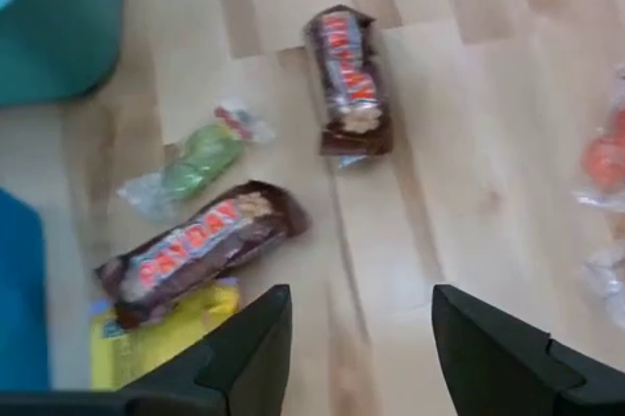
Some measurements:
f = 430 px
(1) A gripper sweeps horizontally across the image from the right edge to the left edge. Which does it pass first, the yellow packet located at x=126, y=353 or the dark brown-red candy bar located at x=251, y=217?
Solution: the dark brown-red candy bar
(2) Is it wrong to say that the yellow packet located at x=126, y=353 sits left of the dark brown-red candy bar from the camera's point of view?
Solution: no
